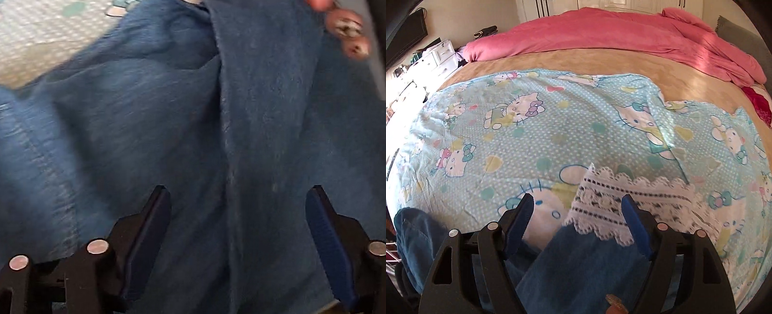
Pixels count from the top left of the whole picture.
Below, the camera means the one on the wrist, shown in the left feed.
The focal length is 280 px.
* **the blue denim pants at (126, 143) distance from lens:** 0.143 meters
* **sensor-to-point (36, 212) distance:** 0.117 meters
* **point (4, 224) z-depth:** 0.106 meters
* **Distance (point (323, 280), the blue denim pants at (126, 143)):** 0.130 meters
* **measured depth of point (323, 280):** 0.137 meters
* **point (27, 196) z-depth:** 0.119 meters
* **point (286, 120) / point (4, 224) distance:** 0.163 meters
